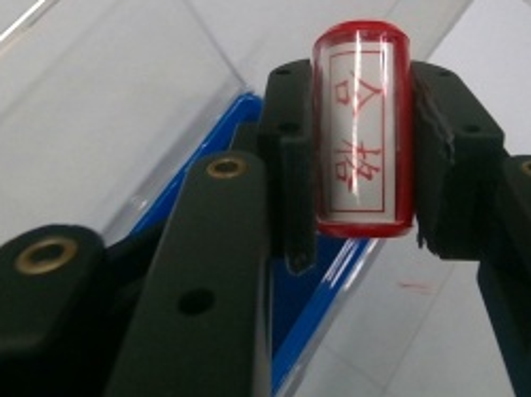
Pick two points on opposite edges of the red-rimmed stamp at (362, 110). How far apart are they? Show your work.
Actual size ≈ 4.7 cm
Opposite edges: (362, 22), (362, 236)
Size in pixels = 236 − 22 = 214 px
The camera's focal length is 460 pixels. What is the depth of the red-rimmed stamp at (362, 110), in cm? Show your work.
Distance = focal length × actual size ÷ size in pixels = 460 × 4.7 ÷ 214 = 10.1 cm
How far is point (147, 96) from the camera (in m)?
0.220
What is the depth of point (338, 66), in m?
0.101
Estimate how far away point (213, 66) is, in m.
0.228
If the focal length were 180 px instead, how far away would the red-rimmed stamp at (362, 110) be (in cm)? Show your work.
Distance = focal length × actual size ÷ size in pixels = 180 × 4.7 ÷ 214 = 4.0 cm
